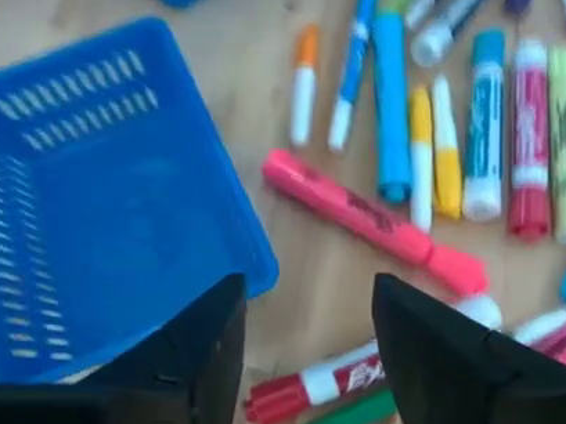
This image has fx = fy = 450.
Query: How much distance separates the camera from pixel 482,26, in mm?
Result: 290 millimeters.
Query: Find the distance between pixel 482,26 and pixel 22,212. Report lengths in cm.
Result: 29.4 centimeters.
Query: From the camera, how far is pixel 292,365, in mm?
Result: 210 millimeters.
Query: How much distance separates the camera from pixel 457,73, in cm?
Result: 27.6 centimeters.
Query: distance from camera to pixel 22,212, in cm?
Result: 22.6 centimeters.
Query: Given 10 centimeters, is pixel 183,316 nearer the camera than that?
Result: Yes.
